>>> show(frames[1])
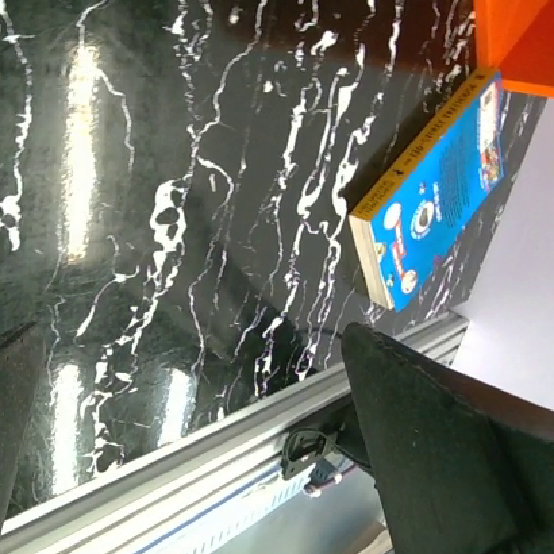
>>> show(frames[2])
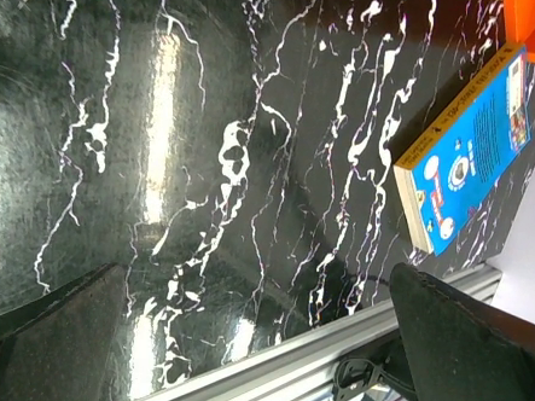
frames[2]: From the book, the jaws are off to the left as seen in the photo.
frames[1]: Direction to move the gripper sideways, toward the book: right.
